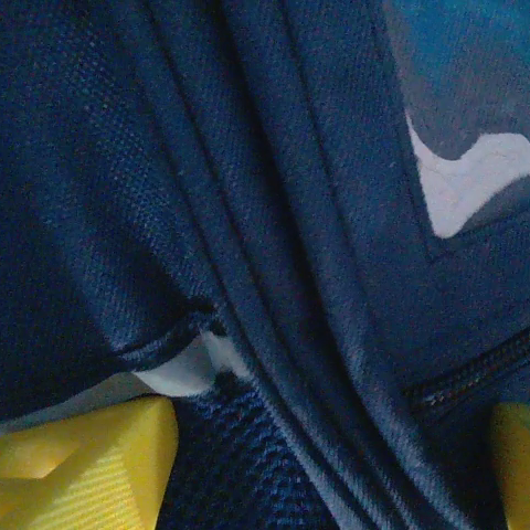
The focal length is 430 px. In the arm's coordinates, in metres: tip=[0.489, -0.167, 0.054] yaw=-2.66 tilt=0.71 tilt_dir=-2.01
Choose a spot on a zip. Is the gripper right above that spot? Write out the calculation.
Zip: pixel (430, 398)
Where the gripper would land: (331, 422)
Offset right in the picture ≈ 0.016 m
Offset up in the picture ≈ 0.006 m
Picture right, in the arm's axes = (cos(yaw), sin(yaw)) = (cos(-2.66), sin(-2.66)) = (-0.886, -0.463)
Picture up, in the arm's axes = (-sin(yaw), cos(yaw)) = (0.463, -0.886)
Move = offset right × picture right + offset up × picture up = 0.016 × (-0.886, -0.463) + 0.006 × (0.463, -0.886) = (-0.011, -0.013) m
New position = tip + move = (0.489, -0.167) + (-0.011, -0.013) = (0.478, -0.180) m
Length of the move = √((-0.011)² + (-0.013)²) = 0.017 m
Lined up (within 0.02 m)? 0.017 < 0.02, so yes
